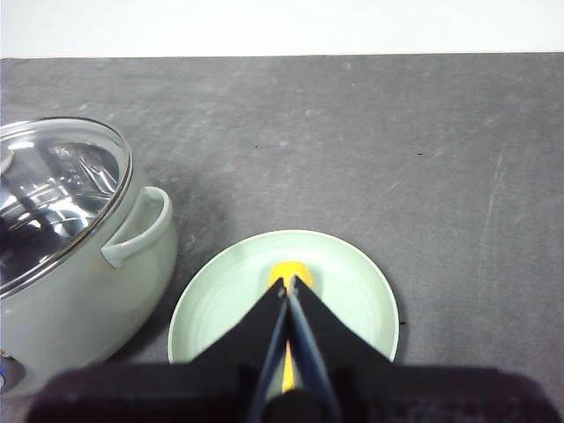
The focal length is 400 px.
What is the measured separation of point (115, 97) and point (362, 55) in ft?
1.52

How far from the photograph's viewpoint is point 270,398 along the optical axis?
0.289 feet

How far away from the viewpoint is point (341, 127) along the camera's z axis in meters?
0.58

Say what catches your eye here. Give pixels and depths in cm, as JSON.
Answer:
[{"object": "plate", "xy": [352, 291], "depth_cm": 37.8}]

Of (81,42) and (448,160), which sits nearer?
(448,160)

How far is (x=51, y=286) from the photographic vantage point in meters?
0.28

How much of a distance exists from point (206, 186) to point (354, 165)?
0.20 meters

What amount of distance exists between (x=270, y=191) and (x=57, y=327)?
27.6 centimetres

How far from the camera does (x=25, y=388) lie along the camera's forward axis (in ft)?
1.04

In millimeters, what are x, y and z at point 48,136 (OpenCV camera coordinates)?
(-255, -79, 423)

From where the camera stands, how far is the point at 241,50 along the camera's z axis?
2.608 feet

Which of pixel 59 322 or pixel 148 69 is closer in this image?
pixel 59 322

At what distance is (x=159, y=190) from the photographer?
0.34 m

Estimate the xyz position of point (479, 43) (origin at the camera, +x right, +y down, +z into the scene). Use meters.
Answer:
(0.319, -0.279, 0.668)

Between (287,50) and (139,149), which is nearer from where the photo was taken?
(139,149)

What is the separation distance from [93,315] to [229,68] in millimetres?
581

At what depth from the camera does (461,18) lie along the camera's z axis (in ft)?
2.12

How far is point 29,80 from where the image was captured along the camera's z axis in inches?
33.83
